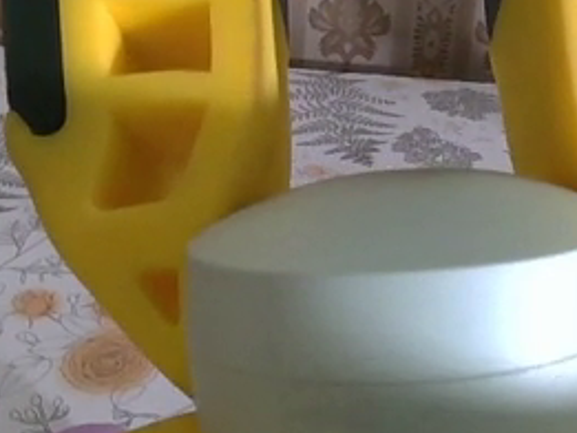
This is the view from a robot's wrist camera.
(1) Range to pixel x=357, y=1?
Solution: Approx. 27.6 in
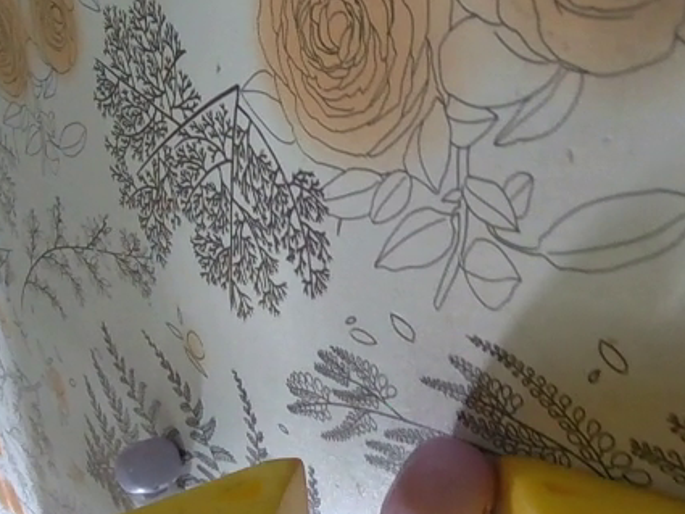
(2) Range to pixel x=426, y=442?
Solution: Approx. 3.8 in
